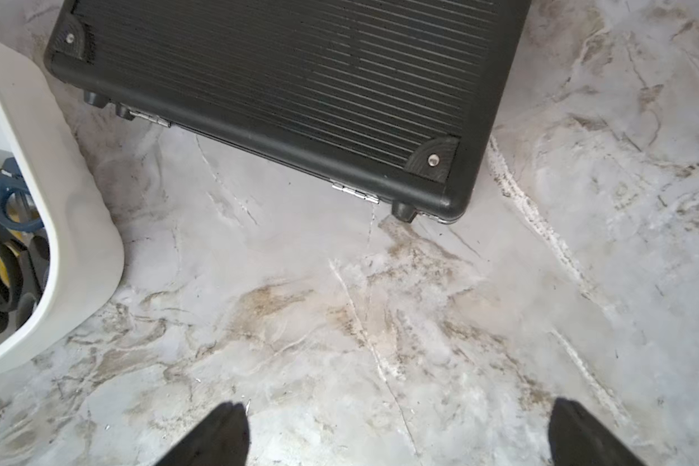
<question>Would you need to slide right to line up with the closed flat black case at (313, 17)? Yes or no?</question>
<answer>No.</answer>
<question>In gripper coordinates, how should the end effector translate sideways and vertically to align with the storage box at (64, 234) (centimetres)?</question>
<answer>21.3 to the left, 3.2 down</answer>
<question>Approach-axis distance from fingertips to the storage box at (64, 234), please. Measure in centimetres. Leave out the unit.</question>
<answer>13.9</answer>
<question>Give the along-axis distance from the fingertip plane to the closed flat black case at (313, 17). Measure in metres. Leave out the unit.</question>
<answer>0.188</answer>
